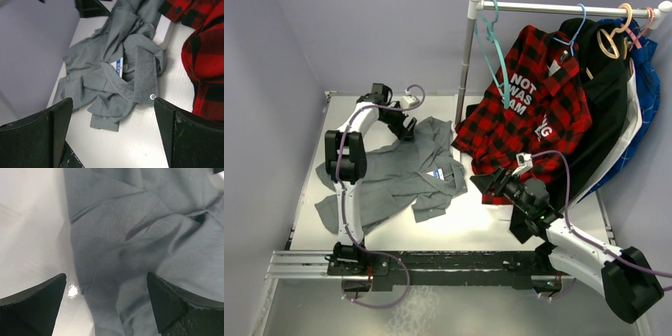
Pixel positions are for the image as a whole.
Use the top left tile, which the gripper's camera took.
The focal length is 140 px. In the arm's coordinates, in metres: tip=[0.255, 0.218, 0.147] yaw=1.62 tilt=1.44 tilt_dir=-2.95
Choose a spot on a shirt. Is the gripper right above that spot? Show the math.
Shirt: at (115, 76)
Going straight down, the gripper lands at: (173, 120)
Error right in the picture ≈ -0.095 m
Error up in the picture ≈ 0.111 m
Picture right, in the arm's axes = (cos(yaw), sin(yaw)) = (cos(1.62), sin(1.62)) = (-0.049, 0.999)
Picture up, in the arm's axes = (-sin(yaw), cos(yaw)) = (-0.999, -0.049)
Move = error right · picture right + error up · picture up = -0.095 · (-0.049, 0.999) + 0.111 · (-0.999, -0.049) = (-0.106, -0.100) m
Goal = tip + move = (0.255, 0.218) + (-0.106, -0.100) = (0.149, 0.118) m
Distance to move = √((-0.106)² + (-0.100)²) = 0.146 m
Lined up (within 0.02 m)? 0.146 ≥ 0.02, so no
